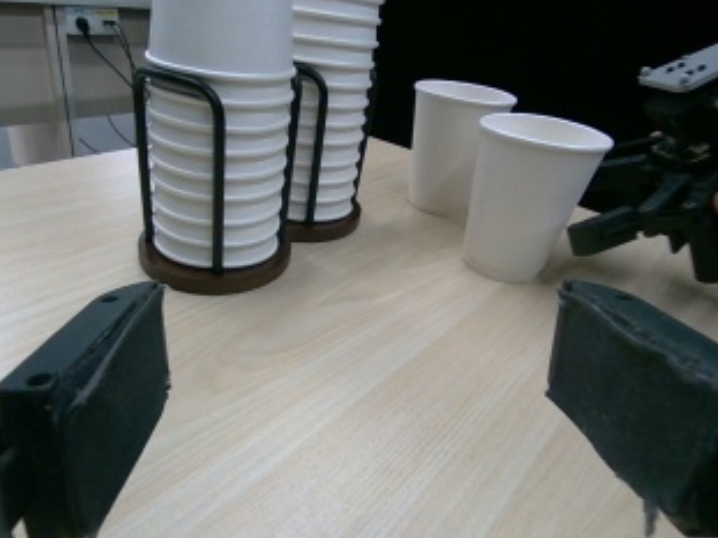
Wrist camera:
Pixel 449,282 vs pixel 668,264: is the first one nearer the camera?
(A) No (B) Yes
(B) Yes
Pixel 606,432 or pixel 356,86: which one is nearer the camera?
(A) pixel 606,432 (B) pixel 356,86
(A) pixel 606,432
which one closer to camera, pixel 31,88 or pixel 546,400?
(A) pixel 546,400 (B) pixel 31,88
(A) pixel 546,400
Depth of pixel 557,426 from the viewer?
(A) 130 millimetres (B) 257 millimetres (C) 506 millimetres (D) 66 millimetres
(B) 257 millimetres
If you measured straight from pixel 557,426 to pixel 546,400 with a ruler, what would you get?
17 millimetres
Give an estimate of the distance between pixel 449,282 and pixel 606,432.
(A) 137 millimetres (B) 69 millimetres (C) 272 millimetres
(C) 272 millimetres
